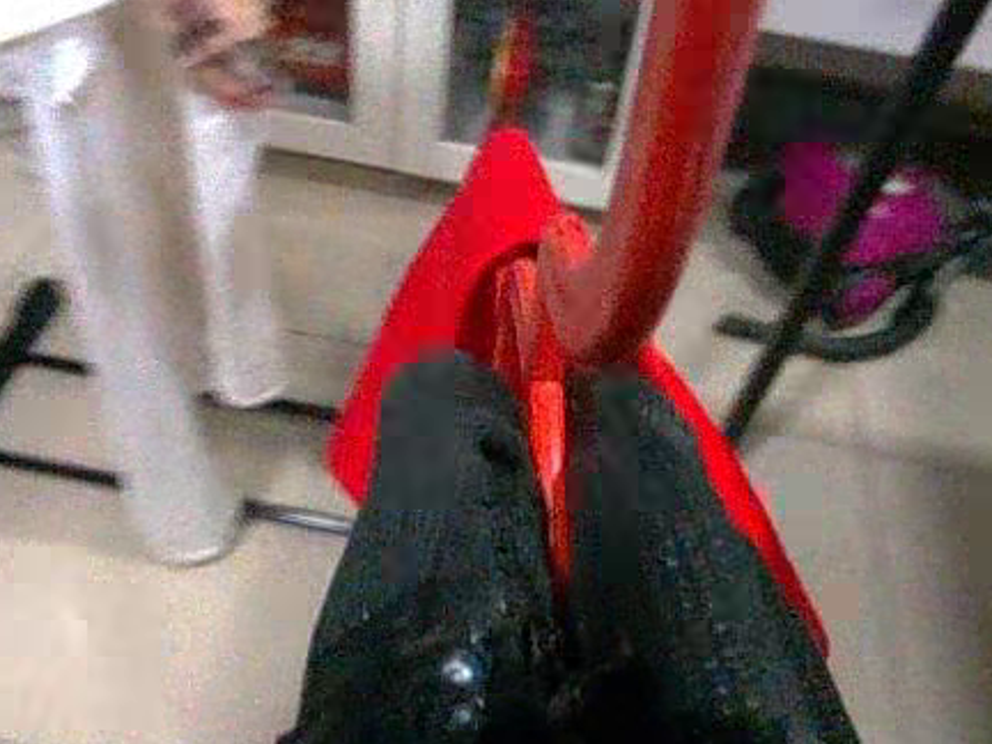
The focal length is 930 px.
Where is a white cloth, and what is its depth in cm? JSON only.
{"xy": [145, 164], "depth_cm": 60.3}
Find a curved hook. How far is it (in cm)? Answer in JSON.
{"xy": [687, 102], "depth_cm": 5.4}
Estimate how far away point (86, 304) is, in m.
0.670
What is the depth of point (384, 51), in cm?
125.4
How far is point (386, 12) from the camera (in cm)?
121.2
